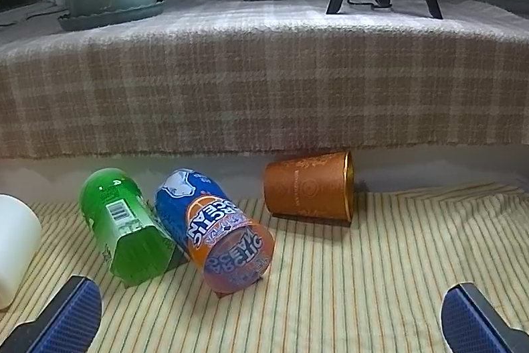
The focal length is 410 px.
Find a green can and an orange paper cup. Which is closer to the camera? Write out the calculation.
Green can: at (136, 246), depth ≈ 33.1 cm
Orange paper cup: at (307, 185), depth ≈ 39.8 cm
Comparison: 33.1 < 39.8
Answer: green can
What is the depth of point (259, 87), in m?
0.406
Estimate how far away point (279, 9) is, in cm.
47.2
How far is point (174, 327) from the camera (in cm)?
30.3
